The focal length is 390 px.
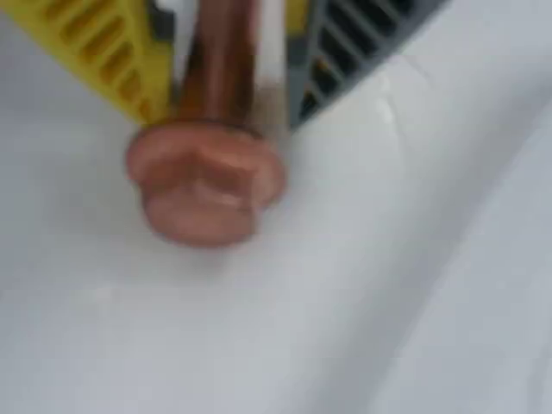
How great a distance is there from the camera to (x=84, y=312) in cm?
13.1

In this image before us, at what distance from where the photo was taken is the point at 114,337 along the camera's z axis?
13.4 centimetres

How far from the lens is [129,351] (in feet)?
0.443

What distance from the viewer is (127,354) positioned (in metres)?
0.135

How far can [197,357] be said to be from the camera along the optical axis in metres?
0.137

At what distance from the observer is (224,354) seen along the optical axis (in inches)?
5.40

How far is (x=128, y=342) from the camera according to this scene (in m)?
0.134

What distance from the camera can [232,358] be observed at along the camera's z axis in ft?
0.451

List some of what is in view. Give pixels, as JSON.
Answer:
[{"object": "copper bolt", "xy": [205, 181]}]
